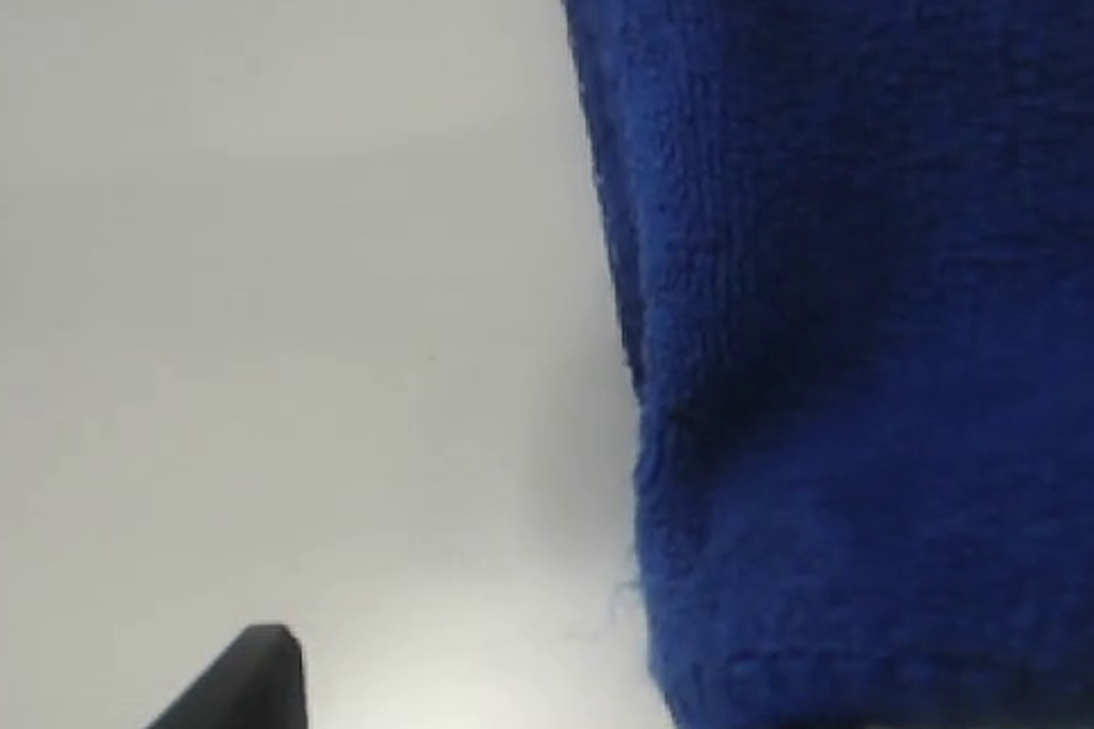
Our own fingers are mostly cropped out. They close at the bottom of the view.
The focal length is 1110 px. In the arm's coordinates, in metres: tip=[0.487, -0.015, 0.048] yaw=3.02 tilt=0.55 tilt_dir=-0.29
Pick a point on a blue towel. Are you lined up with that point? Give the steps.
Blue towel: at (790, 91)
Where the gripper would land: (652, 560)
Offset right in the picture: about 0.016 m
Offset up in the picture: about 0.063 m
Picture right, in the arm's axes = (cos(yaw), sin(yaw)) = (cos(3.02), sin(3.02)) = (-0.993, 0.121)
Picture up, in the arm's axes = (-sin(yaw), cos(yaw)) = (-0.121, -0.993)
Move = offset right * picture right + offset up * picture up = 0.016 * (-0.993, 0.121) + 0.063 * (-0.121, -0.993) = (-0.024, -0.061) m
Goal = tip + move = (0.487, -0.015) + (-0.024, -0.061) = (0.463, -0.076) m
Distance to move = sqrt((-0.024)^2 + (-0.061)^2) = 0.066 m
Lined up (within 0.02 m)? 0.066 >= 0.02, so no
